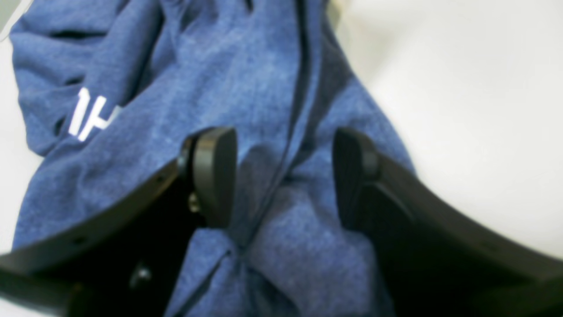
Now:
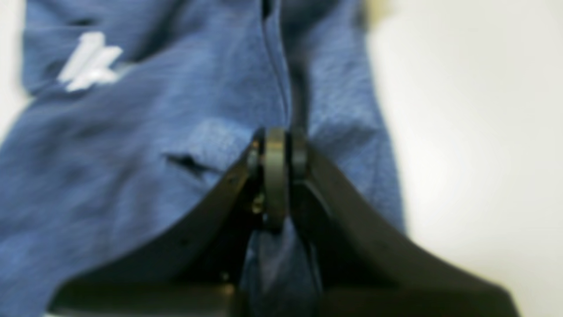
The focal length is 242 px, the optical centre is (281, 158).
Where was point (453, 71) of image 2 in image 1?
[443, 42]
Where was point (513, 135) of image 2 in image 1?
[525, 98]
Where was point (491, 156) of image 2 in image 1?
[500, 126]
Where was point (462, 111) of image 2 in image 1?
[459, 82]
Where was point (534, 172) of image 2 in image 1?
[557, 135]
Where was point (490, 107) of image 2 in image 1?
[492, 72]
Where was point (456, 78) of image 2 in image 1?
[447, 48]
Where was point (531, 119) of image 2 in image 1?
[544, 75]
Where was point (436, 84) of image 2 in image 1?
[425, 60]
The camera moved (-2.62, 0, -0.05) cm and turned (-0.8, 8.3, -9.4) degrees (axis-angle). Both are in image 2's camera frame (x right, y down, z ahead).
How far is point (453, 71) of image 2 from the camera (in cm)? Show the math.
Same point in image 1: (443, 42)
Lens distortion: small
Corrected for the turn = (443, 42) rotated by (0.8, -8.3, 9.4) degrees = (412, 71)
Disparity in x = 412 − 453 = -41 px
Pixels from centre = 412 − 281 = 131 px
Depth = (focal length × move right − pixels from centre × move ahead) ÷ disparity = (242 × (-2.62) − 131 × (-0.05)) ÷ (-41) = (-634.04 − (-6.55)) ÷ (-41) = -627.49 ÷ (-41) = 15.3 cm
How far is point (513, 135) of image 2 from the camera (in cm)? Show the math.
Same point in image 1: (525, 98)
Lens distortion: small
Corrected for the turn = (525, 98) rotated by (0.8, -8.3, 9.4) degrees = (469, 135)
Disparity in x = 469 − 513 = -44 px
Pixels from centre = 469 − 281 = 188 px
Depth = (focal length × move right − pixels from centre × move ahead) ÷ disparity = (242 × (-2.62) − 188 × (-0.05)) ÷ (-44) = (-634.04 − (-9.4)) ÷ (-44) = -624.64 ÷ (-44) = 14.2 cm
